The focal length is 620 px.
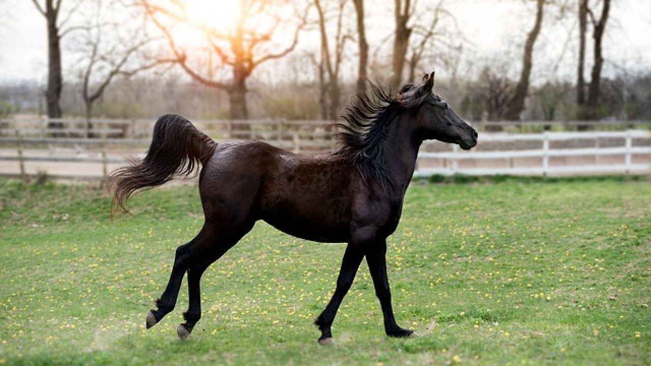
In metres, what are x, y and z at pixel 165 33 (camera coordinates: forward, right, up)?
(24.39, -6.26, 5.86)

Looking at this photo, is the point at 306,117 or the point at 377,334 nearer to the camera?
the point at 377,334

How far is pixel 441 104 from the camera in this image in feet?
19.4

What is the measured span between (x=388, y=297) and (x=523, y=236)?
5804mm

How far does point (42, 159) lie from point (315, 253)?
36.4 feet

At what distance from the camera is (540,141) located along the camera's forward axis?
22.7m

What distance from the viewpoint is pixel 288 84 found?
119 feet

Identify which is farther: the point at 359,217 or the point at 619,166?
the point at 619,166

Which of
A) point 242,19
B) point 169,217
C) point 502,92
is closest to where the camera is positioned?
point 169,217

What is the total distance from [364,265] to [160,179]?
464 cm

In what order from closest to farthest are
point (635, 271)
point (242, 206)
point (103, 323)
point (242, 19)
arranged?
point (242, 206)
point (103, 323)
point (635, 271)
point (242, 19)

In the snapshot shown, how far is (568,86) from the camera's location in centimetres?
3269

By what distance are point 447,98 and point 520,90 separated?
7.79 meters

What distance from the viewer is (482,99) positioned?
110ft

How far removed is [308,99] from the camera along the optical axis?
114 feet

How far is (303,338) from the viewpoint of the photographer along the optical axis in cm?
591

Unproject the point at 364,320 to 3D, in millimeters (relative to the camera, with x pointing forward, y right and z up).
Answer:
(6887, 430, -1519)

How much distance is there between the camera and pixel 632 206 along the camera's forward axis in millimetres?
13477

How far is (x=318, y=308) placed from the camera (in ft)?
24.6

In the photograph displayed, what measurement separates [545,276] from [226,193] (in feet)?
17.2

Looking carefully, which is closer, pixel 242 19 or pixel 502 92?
pixel 242 19

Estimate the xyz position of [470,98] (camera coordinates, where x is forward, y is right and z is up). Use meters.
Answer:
(33.97, 7.91, 4.61)

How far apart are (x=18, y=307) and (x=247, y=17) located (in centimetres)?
1866
